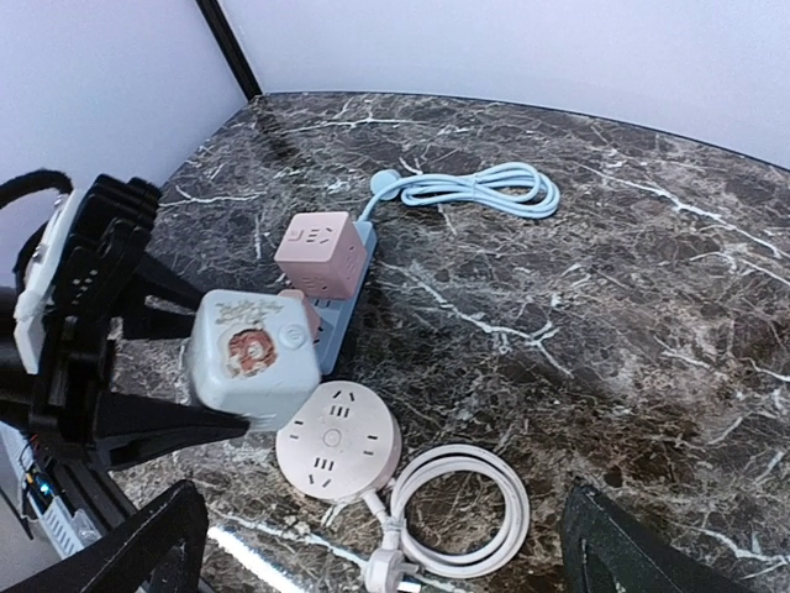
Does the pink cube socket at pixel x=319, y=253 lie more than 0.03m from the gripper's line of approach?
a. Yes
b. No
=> a
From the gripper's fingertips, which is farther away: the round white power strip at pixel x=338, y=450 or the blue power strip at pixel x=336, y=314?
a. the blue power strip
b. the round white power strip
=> a
